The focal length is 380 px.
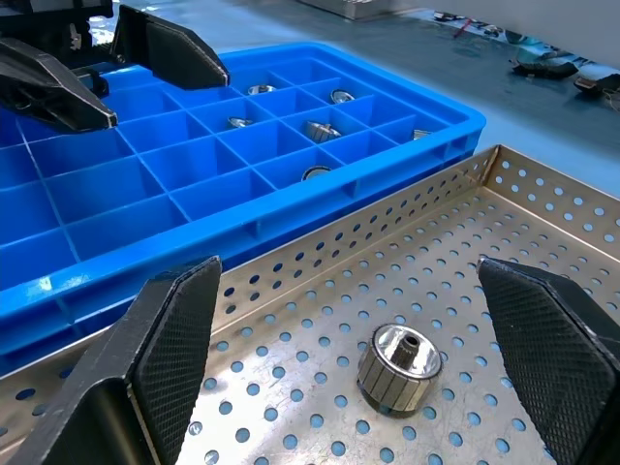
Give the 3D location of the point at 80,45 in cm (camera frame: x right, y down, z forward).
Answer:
(-11.1, -9.4, 18.4)

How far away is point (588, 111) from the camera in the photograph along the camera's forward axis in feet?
1.663

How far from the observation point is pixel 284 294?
0.230 metres

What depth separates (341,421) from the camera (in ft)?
0.584

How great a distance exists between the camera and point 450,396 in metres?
0.193

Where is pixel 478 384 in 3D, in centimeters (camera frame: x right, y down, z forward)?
(8.8, 7.7, 19.8)

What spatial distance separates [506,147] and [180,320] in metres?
0.323

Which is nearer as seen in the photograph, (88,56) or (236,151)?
(88,56)

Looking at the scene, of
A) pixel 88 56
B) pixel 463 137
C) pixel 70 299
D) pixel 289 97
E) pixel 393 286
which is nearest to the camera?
pixel 70 299

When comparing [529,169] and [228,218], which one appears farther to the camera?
[529,169]

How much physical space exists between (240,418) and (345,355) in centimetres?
6.2

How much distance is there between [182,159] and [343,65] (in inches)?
8.83

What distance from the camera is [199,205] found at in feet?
0.804

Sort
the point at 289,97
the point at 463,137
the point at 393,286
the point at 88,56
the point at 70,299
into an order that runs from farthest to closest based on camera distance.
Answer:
the point at 289,97, the point at 463,137, the point at 393,286, the point at 88,56, the point at 70,299

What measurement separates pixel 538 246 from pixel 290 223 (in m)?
0.197

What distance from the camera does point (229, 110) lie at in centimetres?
33.5

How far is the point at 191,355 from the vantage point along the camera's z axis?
0.080 meters

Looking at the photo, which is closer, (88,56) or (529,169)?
(88,56)

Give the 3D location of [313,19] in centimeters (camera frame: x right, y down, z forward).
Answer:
(1.1, -44.6, 77.7)

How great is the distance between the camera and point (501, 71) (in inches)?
24.27

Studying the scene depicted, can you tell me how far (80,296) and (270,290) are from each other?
0.313ft

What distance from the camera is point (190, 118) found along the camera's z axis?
1.003ft

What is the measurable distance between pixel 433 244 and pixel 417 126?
129 mm
